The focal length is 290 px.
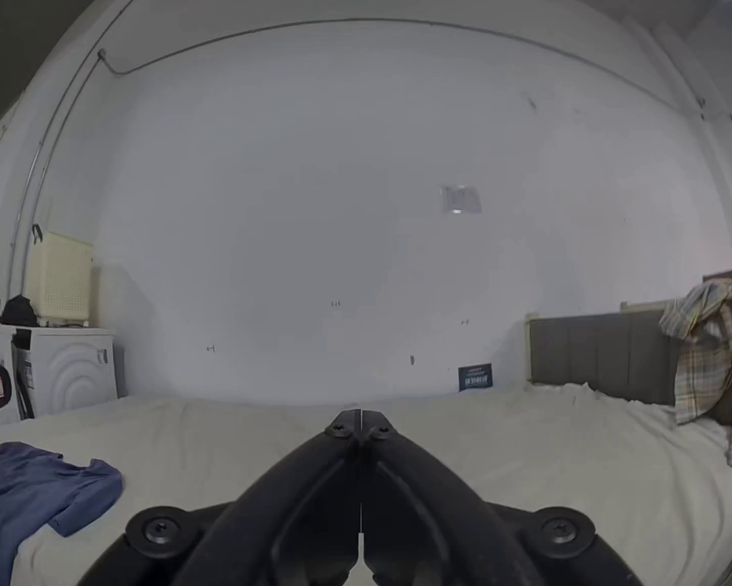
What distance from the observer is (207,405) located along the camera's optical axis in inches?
42.83

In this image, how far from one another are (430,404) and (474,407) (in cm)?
18.7

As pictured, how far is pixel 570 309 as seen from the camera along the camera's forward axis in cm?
136.2

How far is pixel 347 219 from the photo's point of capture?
1373mm

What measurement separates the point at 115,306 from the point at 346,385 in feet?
4.71

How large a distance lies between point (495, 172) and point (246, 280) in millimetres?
1470

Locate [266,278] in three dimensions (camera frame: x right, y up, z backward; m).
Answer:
(-0.478, 0.070, -1.321)

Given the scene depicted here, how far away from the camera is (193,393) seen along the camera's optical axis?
1.24 m

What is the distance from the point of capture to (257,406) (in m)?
1.14

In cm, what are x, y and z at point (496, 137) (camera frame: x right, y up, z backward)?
(81.0, 95.0, -148.7)

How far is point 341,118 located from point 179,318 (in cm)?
141.9

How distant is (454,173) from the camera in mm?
1434

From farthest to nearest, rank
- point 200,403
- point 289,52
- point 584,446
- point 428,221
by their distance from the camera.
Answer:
point 289,52 > point 428,221 > point 200,403 > point 584,446

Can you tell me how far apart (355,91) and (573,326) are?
67.08 inches

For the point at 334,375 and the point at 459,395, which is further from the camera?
the point at 334,375

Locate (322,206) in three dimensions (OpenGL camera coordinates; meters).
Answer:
(-0.214, 0.431, -1.375)

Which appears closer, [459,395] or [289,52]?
[459,395]

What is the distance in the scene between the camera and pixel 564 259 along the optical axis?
1401 millimetres

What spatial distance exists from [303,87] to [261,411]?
5.946ft

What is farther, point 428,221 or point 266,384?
point 428,221

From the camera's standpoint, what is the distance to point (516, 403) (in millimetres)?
893

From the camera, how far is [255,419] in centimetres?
94.0

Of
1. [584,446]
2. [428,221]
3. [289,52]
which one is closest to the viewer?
[584,446]
